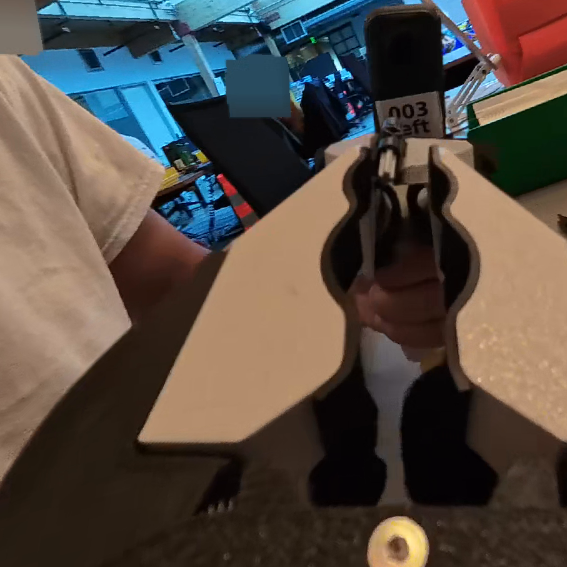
In this picture, how far from the camera is the surface at x=436, y=169?
[1] 0.115m
[2] 0.162m
Answer:
1
In this picture, how far from the camera is the surface at x=15, y=542?
[1] 0.068m
[2] 0.235m
[3] 0.126m
Answer:
1
In this picture, how far from the camera is the surface at x=173, y=264?
[1] 0.792m
[2] 0.483m
Answer:
2
In this picture, how far from the camera is the surface at x=355, y=404?
[1] 0.235m
[2] 0.386m
[3] 0.636m
Answer:
2
In this picture, how far from the camera is the surface at x=386, y=257?
[1] 0.142m
[2] 0.242m
[3] 0.049m
[4] 0.084m
Answer:
2
In this picture, how far from the camera is the surface at x=84, y=406?
[1] 0.013m
[2] 0.080m
[3] 0.023m
[4] 0.043m
Answer:
2
